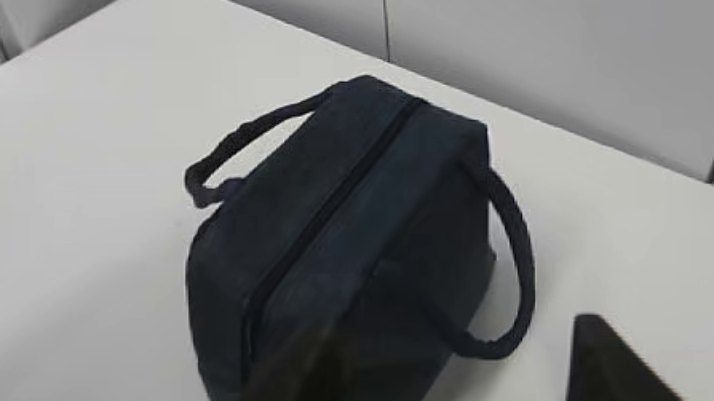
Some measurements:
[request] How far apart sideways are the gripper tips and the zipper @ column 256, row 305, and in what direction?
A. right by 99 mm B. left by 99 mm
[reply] B. left by 99 mm
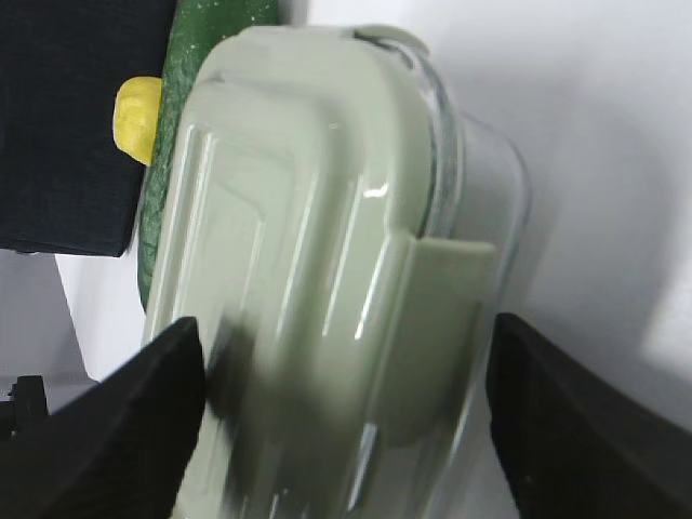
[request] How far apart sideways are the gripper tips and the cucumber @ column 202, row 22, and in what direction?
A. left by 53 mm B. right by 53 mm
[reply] A. left by 53 mm
